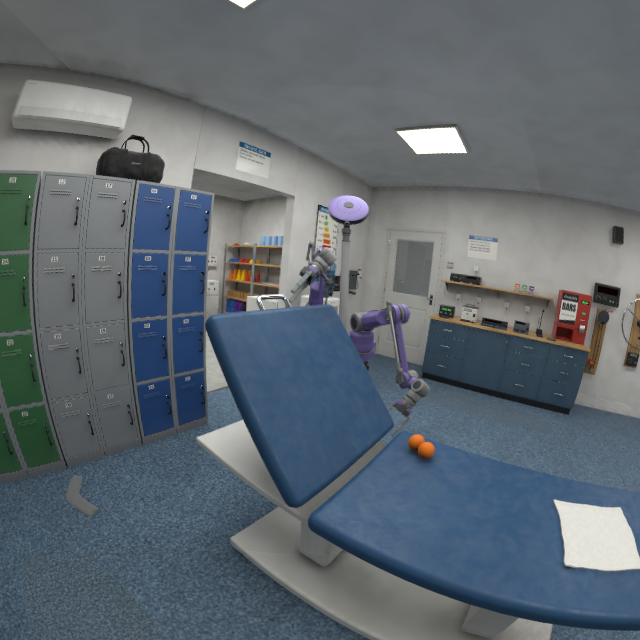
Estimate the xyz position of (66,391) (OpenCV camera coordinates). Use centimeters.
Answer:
(-151.4, 42.7, 129.5)

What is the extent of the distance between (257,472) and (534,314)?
3.896m

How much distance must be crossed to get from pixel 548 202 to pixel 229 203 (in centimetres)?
606.6

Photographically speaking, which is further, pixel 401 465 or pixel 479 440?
pixel 479 440

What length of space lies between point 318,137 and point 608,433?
15.199ft

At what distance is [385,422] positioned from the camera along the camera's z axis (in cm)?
113.7

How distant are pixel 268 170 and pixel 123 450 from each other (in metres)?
2.849

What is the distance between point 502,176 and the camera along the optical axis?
9.421ft

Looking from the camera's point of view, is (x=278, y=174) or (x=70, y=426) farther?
(x=278, y=174)

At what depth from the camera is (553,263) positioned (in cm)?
302.2

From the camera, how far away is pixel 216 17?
0.953 meters

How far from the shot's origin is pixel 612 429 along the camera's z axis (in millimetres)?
2118

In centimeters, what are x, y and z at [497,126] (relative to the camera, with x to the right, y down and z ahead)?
(148.6, -162.0, 182.0)

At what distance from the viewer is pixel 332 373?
1.070 m

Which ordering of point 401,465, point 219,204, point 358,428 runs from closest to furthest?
point 401,465
point 358,428
point 219,204

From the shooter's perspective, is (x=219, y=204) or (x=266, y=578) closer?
(x=266, y=578)

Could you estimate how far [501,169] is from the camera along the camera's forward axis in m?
2.679

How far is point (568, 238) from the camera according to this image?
9.326 ft

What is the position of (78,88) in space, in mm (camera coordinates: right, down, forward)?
(-1556, -1491, 1042)

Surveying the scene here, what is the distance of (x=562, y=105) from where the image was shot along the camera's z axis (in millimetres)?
1185

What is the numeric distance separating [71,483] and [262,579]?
1.279 meters

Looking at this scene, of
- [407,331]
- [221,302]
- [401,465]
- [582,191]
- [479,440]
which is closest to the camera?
[401,465]

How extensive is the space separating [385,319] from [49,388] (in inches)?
78.12
